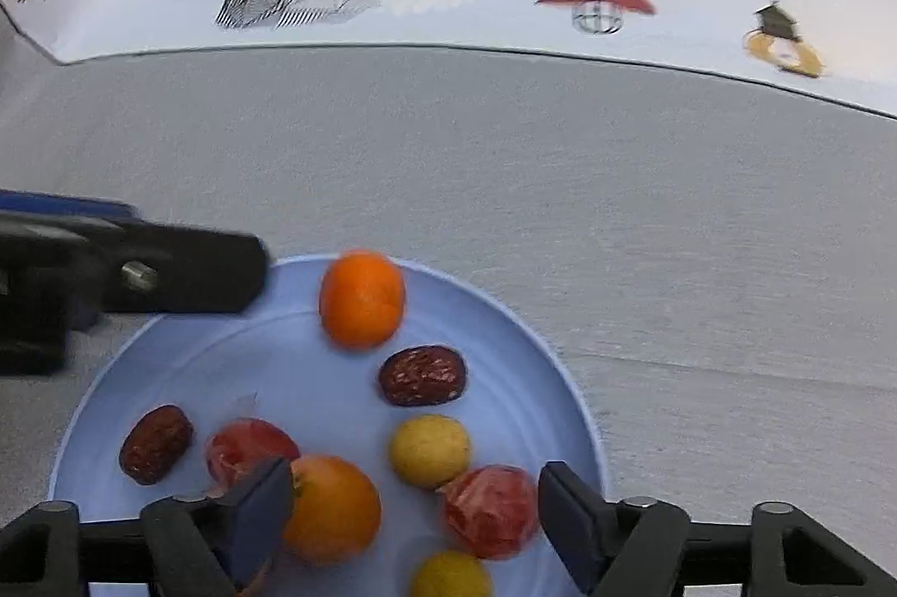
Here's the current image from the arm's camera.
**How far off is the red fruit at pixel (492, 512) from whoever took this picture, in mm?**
About 181 mm.

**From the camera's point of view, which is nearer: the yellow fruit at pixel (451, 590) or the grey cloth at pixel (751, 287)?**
The yellow fruit.

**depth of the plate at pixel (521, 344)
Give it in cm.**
About 22 cm.

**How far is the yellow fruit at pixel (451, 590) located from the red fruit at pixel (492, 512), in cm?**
About 3 cm.

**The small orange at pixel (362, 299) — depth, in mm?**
About 225 mm.

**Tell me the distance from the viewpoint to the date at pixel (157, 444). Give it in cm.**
About 21 cm.

